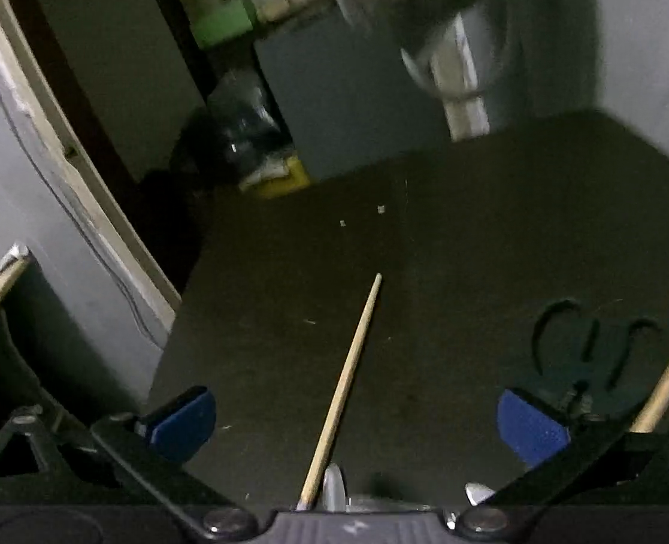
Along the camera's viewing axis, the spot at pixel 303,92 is 1008 mm out.
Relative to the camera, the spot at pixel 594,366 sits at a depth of 195 mm.
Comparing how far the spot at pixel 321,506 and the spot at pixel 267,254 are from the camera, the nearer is the spot at pixel 321,506.
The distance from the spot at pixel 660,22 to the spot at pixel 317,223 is 362 mm.
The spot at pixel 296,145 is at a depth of 1102 mm.
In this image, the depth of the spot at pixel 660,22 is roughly 241 mm.
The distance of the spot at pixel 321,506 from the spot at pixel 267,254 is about 254 mm.
